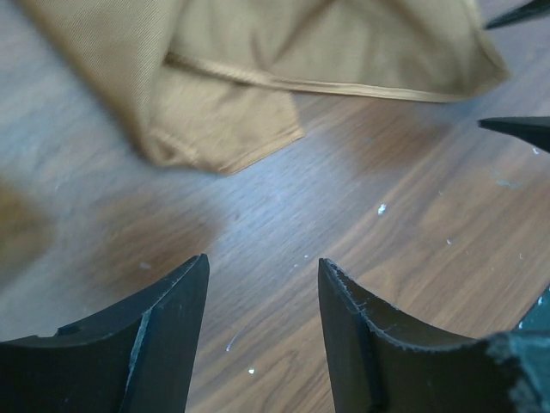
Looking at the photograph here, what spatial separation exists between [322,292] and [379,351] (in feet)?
0.243

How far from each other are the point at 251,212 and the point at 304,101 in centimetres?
8.0

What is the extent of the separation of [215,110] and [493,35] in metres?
0.265

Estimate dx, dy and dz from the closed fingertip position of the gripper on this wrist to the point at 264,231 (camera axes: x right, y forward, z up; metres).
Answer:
(-0.002, 0.069, 0.010)

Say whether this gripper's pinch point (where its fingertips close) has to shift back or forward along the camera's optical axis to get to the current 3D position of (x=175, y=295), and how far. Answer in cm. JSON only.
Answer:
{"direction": "back", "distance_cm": 4.6}

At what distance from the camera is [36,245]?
163mm

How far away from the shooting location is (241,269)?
0.699ft

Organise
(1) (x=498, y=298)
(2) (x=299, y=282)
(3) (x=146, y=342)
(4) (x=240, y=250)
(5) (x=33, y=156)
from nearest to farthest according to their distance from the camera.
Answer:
(3) (x=146, y=342) < (5) (x=33, y=156) < (4) (x=240, y=250) < (2) (x=299, y=282) < (1) (x=498, y=298)

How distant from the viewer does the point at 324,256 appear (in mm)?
241

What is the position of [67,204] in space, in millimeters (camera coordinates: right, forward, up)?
(-107, 167, 2)

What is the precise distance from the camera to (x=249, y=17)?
196 millimetres

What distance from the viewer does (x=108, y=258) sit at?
0.178 m

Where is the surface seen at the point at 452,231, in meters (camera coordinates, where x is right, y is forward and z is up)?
(0.155, 0.300, -0.020)

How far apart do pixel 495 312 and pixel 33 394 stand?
407 mm

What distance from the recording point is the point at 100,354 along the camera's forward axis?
0.193 ft

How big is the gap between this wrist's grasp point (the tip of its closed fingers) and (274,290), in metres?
0.083

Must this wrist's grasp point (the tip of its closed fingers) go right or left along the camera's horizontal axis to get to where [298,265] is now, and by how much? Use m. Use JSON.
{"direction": "right", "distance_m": 0.021}

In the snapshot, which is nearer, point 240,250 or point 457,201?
point 240,250

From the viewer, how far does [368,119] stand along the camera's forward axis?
0.797 feet

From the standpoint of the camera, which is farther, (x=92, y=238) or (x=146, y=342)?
(x=92, y=238)

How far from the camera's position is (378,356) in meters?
0.064

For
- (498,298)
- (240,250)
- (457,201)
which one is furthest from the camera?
(498,298)

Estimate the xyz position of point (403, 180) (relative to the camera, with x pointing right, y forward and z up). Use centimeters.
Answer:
(9.8, 26.6, 2.3)

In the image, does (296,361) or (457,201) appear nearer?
(296,361)

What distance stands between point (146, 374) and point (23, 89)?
14.8 centimetres

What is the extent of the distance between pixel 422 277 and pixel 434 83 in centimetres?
16.3

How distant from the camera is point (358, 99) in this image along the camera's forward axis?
23.8cm
